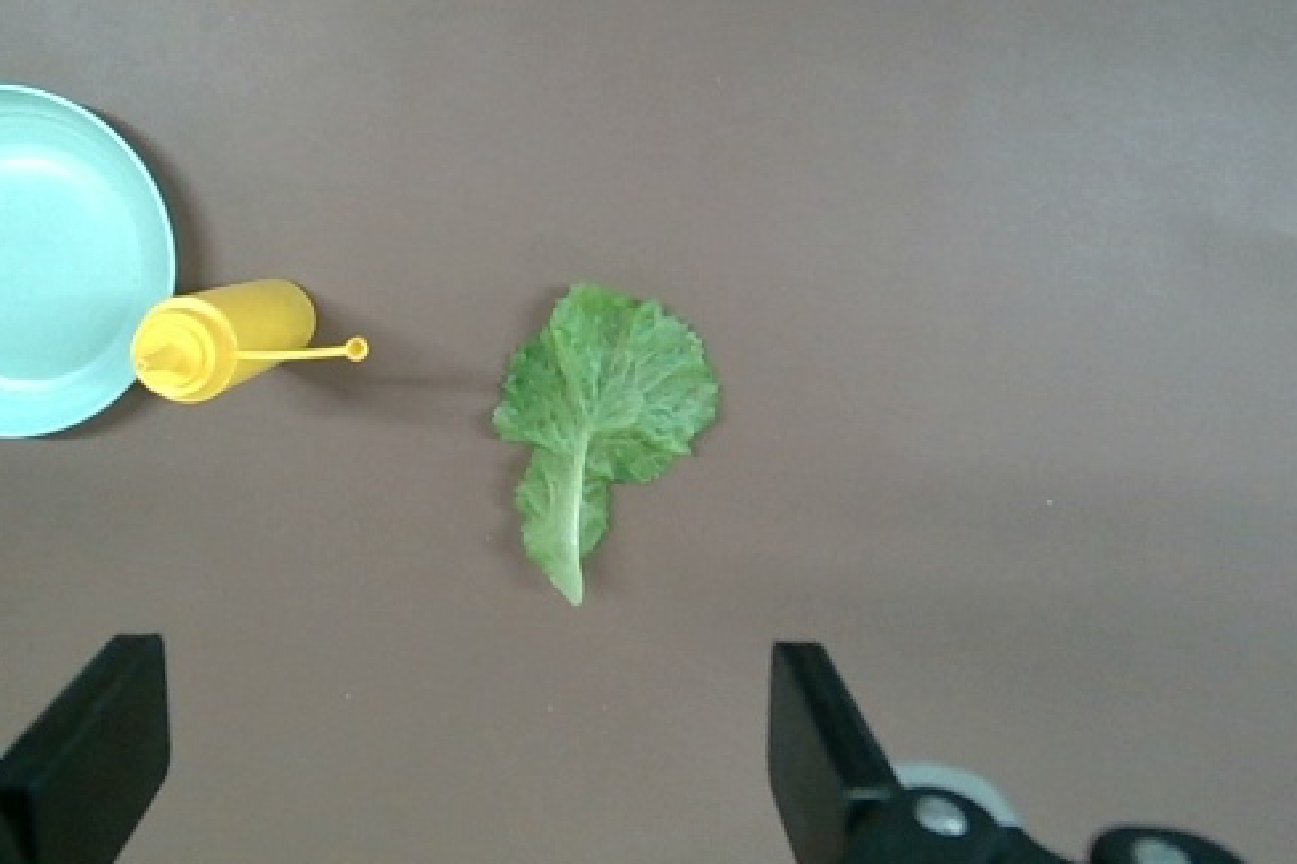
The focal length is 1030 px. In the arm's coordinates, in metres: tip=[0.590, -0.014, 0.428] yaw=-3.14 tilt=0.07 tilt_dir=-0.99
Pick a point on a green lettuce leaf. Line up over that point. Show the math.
Green lettuce leaf: pixel (612, 386)
Where the gripper would land: (550, 356)
Offset right in the image ≈ 0.035 m
Offset up in the image ≈ -0.017 m
Image right, in the arm's axes = (cos(yaw), sin(yaw)) = (cos(-3.14), sin(-3.14)) = (-1.000, -0.002)
Image up, in the arm's axes = (-sin(yaw), cos(yaw)) = (0.002, -1.000)
Move = offset right · image right + offset up · image up = 0.035 · (-1.000, -0.002) + (-0.017) · (0.002, -1.000) = (-0.035, 0.017) m
Target = tip + move = (0.590, -0.014) + (-0.035, 0.017) = (0.555, 0.003) m
Length of the move = √((-0.035)² + 0.017²) = 0.039 m
Lined up before moving (within 0.02 m)? 0.039 ≥ 0.02, so no
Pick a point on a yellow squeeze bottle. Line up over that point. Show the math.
Yellow squeeze bottle: pixel (205, 341)
Where the gripper would land: (550, 356)
Offset right in the image ≈ -0.146 m
Offset up in the image ≈ 0.023 m
Image right, in the arm's axes = (cos(yaw), sin(yaw)) = (cos(-3.14), sin(-3.14)) = (-1.000, -0.002)
Image up, in the arm's axes = (-sin(yaw), cos(yaw)) = (0.002, -1.000)
Move = offset right · image right + offset up · image up = -0.146 · (-1.000, -0.002) + 0.023 · (0.002, -1.000) = (0.146, -0.023) m
Target = tip + move = (0.590, -0.014) + (0.146, -0.023) = (0.736, -0.037) m
Length of the move = √(0.146² + (-0.023)²) = 0.148 m
Lined up before moving (within 0.02 m)? 0.148 ≥ 0.02, so no
